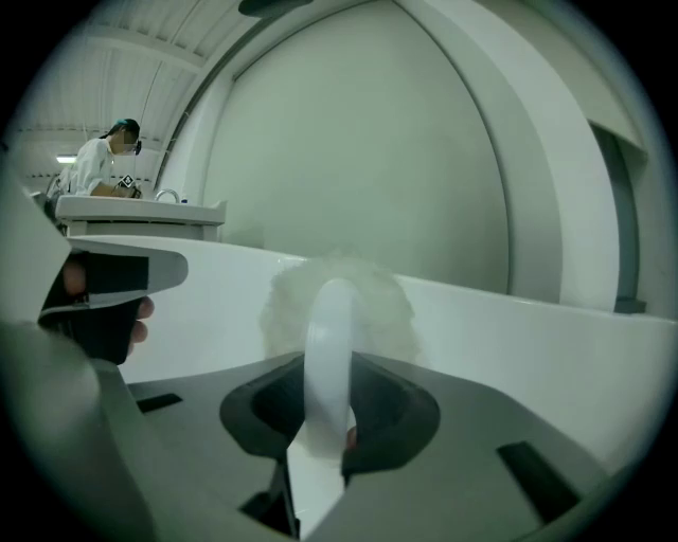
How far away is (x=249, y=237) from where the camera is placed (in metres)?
0.611

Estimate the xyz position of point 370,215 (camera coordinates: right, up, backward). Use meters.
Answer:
(0.084, 0.161, -0.428)

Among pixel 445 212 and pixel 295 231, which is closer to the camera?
pixel 445 212

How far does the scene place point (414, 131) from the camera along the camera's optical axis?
0.353 meters

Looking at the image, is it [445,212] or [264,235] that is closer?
[445,212]

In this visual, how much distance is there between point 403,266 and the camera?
0.405 metres

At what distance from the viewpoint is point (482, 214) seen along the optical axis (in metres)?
0.317

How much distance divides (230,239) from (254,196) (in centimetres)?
24.4

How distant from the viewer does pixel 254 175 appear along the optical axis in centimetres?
59.1

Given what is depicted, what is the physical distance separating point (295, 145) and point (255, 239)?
401mm

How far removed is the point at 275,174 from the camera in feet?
1.785

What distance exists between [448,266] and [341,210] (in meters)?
0.334

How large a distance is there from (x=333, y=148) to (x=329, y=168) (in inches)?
3.05

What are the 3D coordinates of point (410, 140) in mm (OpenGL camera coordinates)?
(203, 384, -363)

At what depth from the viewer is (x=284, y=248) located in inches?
21.37

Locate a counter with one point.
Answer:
(138,212)

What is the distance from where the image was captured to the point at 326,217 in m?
0.477
